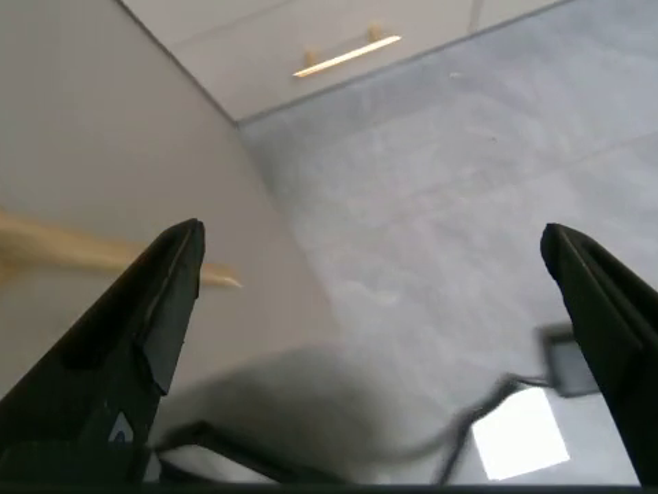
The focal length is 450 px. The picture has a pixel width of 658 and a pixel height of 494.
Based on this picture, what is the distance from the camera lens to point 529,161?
76.8cm

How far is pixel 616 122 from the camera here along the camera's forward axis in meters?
0.75

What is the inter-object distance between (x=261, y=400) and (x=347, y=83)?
592 mm

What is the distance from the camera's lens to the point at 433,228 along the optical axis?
78.2 centimetres

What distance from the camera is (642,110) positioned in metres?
0.74

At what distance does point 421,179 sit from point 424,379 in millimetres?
347

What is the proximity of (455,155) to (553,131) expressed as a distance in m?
0.17

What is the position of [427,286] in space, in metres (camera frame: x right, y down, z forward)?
(0.170, 0.067, 0.772)

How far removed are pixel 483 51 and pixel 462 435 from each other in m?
0.67

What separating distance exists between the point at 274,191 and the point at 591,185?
553 millimetres

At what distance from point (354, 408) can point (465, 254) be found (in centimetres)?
32.4

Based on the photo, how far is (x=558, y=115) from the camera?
2.519 feet

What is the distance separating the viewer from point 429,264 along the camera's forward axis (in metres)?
0.78

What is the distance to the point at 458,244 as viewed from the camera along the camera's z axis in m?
0.77

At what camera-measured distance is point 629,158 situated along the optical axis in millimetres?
738

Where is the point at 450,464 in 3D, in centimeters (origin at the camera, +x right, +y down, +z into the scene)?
(19.8, 35.5, 72.6)

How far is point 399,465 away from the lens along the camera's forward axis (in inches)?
29.13

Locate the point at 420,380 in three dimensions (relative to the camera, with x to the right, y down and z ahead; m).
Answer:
(0.154, 0.225, 0.753)
